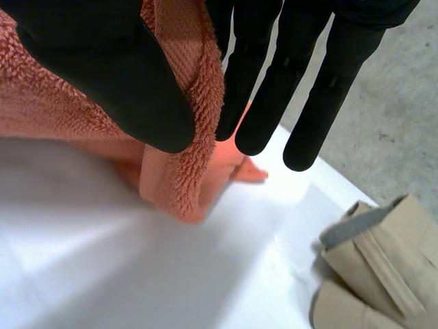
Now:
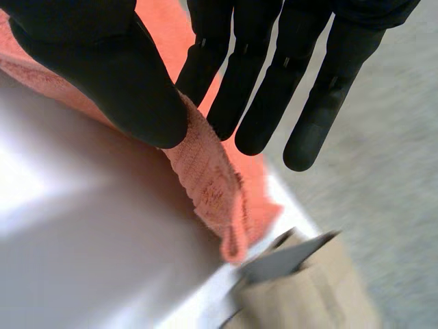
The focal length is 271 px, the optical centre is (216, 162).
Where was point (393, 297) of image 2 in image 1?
out of view
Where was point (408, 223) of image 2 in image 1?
out of view
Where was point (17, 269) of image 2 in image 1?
[135, 252]
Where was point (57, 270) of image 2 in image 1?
[164, 252]
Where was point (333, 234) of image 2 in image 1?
[403, 196]
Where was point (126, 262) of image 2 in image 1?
[215, 243]
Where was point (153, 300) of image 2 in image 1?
[248, 273]
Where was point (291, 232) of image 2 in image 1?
[357, 204]
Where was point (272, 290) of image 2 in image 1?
[358, 246]
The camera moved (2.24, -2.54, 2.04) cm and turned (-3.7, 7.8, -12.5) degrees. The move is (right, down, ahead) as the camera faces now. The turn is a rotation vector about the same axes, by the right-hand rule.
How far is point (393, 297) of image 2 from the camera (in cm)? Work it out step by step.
Match in image 1: out of view, so can't triangulate
Estimated depth ≈ 51.9 cm
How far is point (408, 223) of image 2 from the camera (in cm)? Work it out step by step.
Match in image 1: out of view, so can't triangulate
Estimated depth ≈ 48.9 cm
